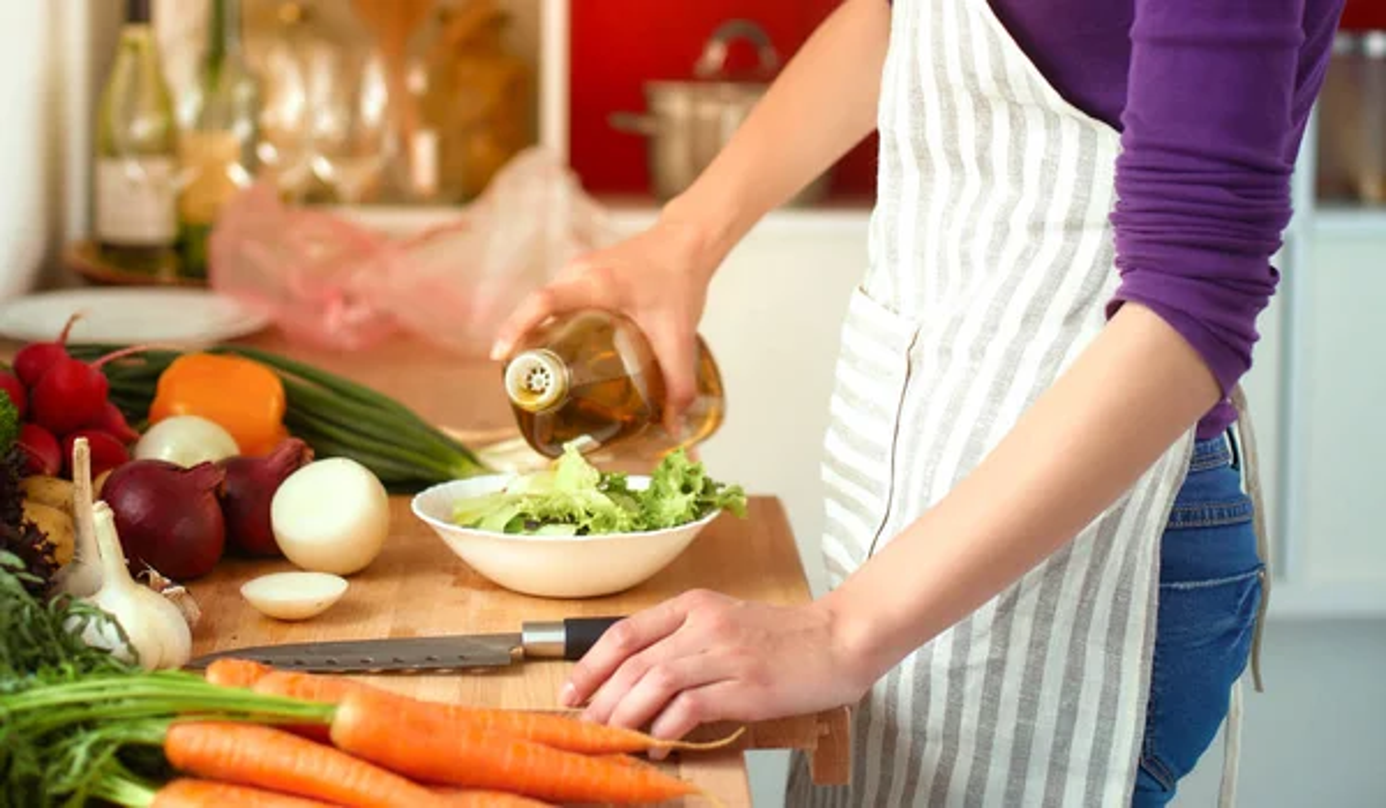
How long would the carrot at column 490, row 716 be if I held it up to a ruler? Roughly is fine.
24 cm
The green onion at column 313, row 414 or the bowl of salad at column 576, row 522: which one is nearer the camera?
the bowl of salad
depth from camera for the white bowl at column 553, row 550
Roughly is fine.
166 cm
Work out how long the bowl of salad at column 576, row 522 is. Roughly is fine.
19 cm
